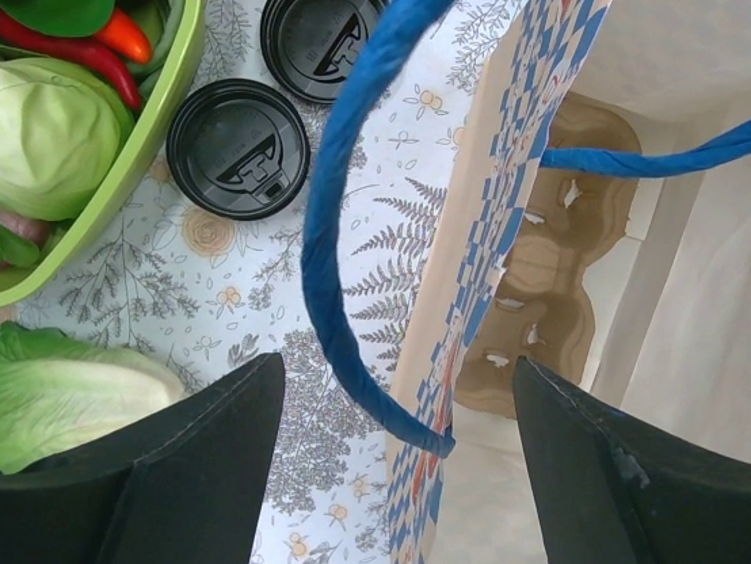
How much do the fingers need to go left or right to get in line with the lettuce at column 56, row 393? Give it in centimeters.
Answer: left by 21.8 cm
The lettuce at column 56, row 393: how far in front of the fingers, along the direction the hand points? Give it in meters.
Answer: 0.086 m
